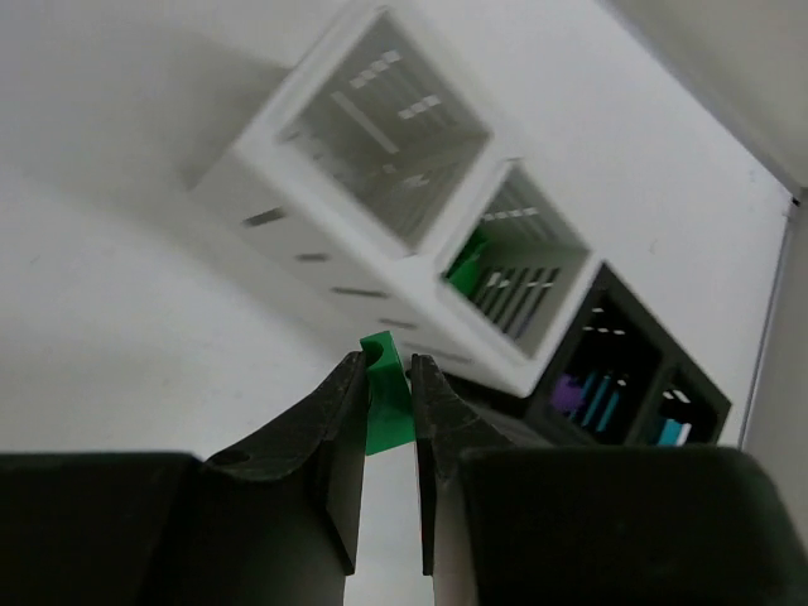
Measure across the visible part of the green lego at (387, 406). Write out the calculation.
True size ≈ 3.4 cm
Opposite edges: (384, 332), (390, 448)
Size in pixels = √((390 - 384)² + (448 - 332)²) = 116 px
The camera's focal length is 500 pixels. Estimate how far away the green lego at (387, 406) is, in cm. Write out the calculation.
Depth = focal length · true size / size in pixels = 500 · 3.4 / 116 = 14.7 cm
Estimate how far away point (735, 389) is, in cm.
62.4
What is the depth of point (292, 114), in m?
0.189
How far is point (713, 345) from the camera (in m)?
0.591
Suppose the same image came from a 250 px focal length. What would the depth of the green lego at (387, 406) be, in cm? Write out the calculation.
Depth = focal length · true size / size in pixels = 250 · 3.4 / 116 = 7.3 cm
